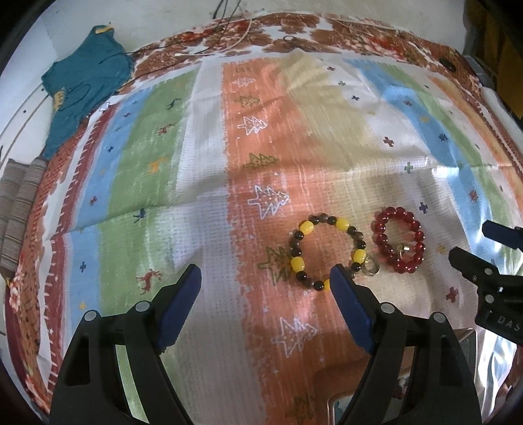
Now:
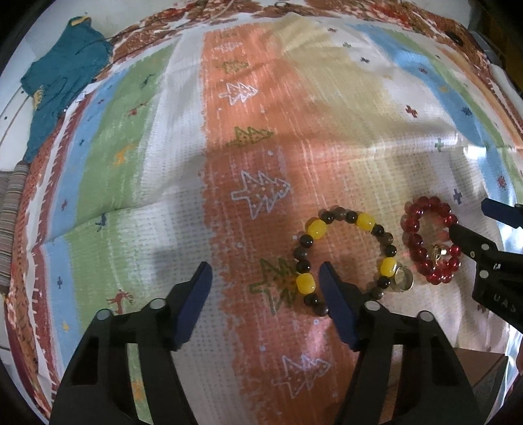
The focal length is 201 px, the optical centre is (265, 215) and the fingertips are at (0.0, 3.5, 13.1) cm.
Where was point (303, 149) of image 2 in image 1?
[299, 172]
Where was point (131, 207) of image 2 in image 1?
[169, 205]
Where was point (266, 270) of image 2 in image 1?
[270, 254]
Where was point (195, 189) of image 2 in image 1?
[222, 196]
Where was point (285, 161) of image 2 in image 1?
[286, 180]
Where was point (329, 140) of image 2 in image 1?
[318, 166]
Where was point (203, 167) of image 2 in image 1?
[227, 180]
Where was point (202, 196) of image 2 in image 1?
[226, 201]
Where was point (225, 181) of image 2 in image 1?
[243, 191]
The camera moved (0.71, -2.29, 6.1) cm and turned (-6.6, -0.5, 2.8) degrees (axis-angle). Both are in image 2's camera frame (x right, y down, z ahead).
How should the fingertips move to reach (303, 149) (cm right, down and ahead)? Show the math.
Same point in image 1: (299, 172)
Lens distortion: small
Without the rotation = (299, 172) rotated by (6.6, 0.5, -2.8) degrees = (299, 145)
Shift in x = 299 - 303 = -4 px, too small to triangulate
Estimated depth: about 15.2 cm
Right of the camera: about 3.0 cm
Down from the camera: about -5.3 cm
From the fingertips = (right, down, depth) - fingertips = (3.0, -5.3, 15.2) - (0.0, 3.5, 13.1) = (3.0, -8.8, 2.1) cm
Between the fingers? no
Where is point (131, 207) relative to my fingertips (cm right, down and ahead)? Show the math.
Same point in image 1: (169, 205)
Lens distortion: too large to triangulate
Estimated depth: about 14.5 cm
Right of the camera: about -11.4 cm
Down from the camera: about -0.7 cm
From the fingertips = (right, down, depth) - fingertips = (-11.4, -0.7, 14.5) - (0.0, 3.5, 13.1) = (-11.4, -4.2, 1.4) cm
Between the fingers? no
